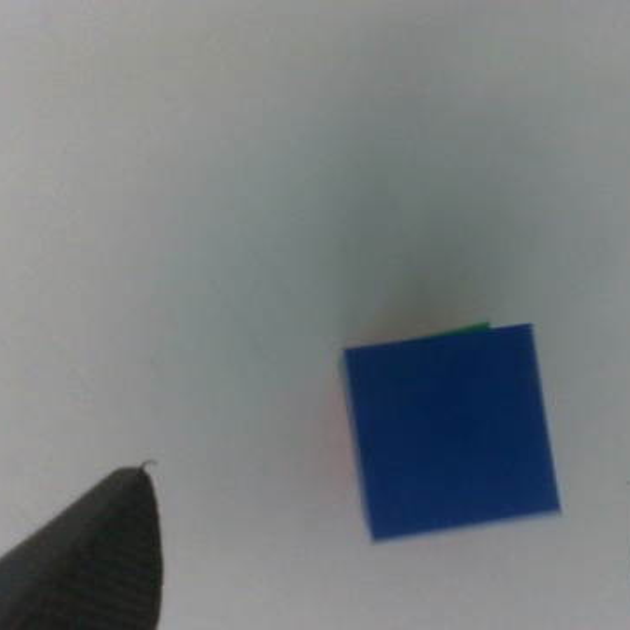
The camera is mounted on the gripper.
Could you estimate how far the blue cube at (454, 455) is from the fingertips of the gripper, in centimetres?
Roughly 9.8 cm
